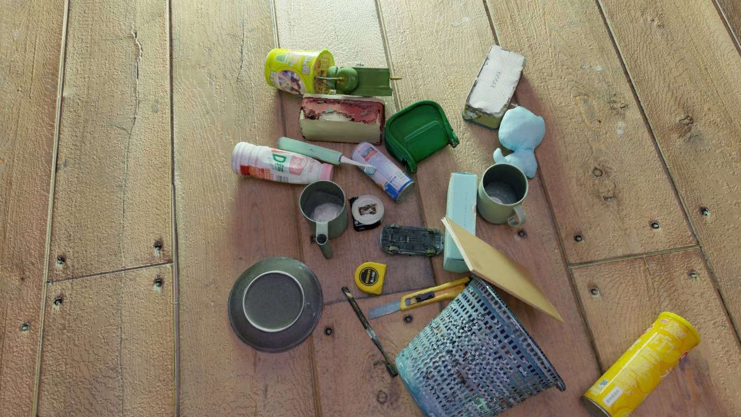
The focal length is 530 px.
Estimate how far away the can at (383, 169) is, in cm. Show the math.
Opposite edges: (356, 146), (409, 195)
Actual size across the line of sight ≈ 14.2 cm
Size in pixels = √((409 − 356)² + (195 − 146)²) = 72 px
Depth = focal length × actual size ÷ size in pixels = 530 × 14.2 ÷ 72 = 104.5 cm
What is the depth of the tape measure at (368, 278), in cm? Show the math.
Opposite edges: (372, 262), (366, 293)
Actual size across the line of sight ≈ 5.9 cm
Size in pixels = √((372 − 366)² + (293 − 262)²) = 32 px
Depth = focal length × actual size ÷ size in pixels = 530 × 5.9 ÷ 32 = 97.7 cm
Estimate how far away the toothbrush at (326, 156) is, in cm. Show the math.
Opposite edges: (277, 141), (376, 169)
Actual size across the line of sight ≈ 20.4 cm
Size in pixels = √((376 − 277)² + (169 − 141)²) = 103 px
Depth = focal length × actual size ÷ size in pixels = 530 × 20.4 ÷ 103 = 105.0 cm
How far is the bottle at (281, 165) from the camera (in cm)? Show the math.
Opposite edges: (231, 156), (332, 175)
Actual size across the line of sight ≈ 20.4 cm
Size in pixels = √((332 − 231)² + (175 − 156)²) = 103 px
Depth = focal length × actual size ÷ size in pixels = 530 × 20.4 ÷ 103 = 105.0 cm
